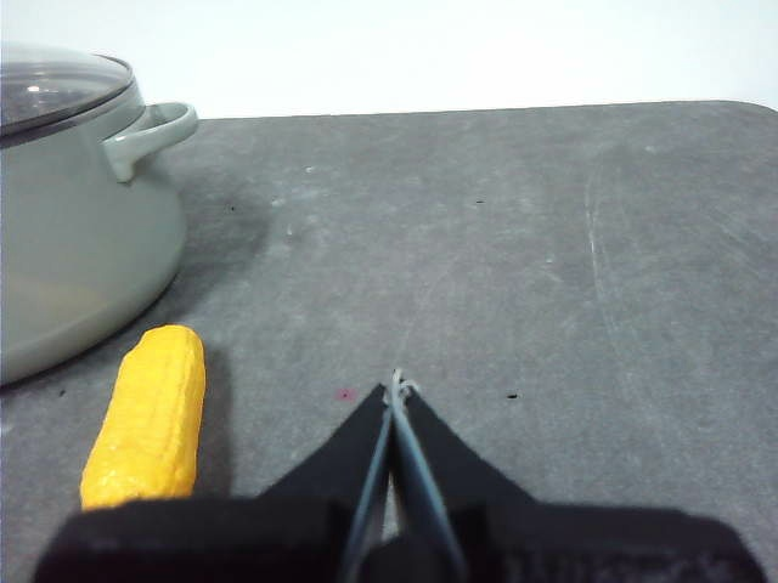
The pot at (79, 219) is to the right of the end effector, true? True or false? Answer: false
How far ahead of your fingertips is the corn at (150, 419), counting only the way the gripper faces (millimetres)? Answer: 96 mm
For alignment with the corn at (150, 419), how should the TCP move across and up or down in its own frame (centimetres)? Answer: 10.7 cm to the left, then 6.5 cm down
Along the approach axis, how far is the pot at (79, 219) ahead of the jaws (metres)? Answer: 0.175 m
